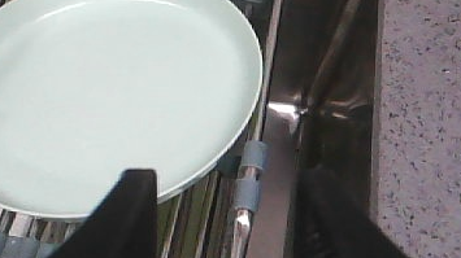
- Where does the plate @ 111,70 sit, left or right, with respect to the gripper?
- left
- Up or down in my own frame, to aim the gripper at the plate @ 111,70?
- down
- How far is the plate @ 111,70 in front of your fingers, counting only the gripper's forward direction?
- 258 mm
